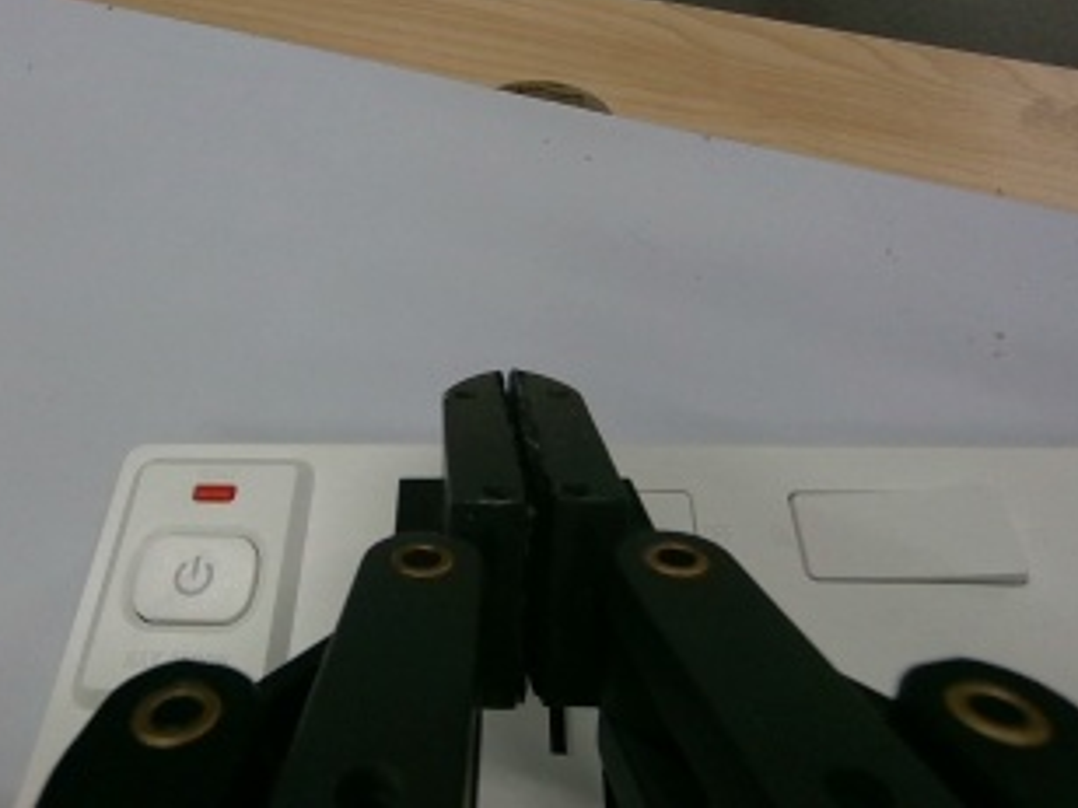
Q: How wide does the power button measure? Roughly is fine. Don't use digits.
A: Thirteen millimetres.
Q: What's the end-to-end length of the power button? Roughly is fine. Don't use digits.
A: Eighteen millimetres.
Q: What's the as-the-crow-flies distance from the power button located at (194, 578) to the power strip located at (925, 547)? Roughly is fine. Don't use digits.
A: One hundred five millimetres.
Q: How far is the power button from me, looking through this camera? Roughly is fine. Don't use digits.
A: One hundred ten millimetres.
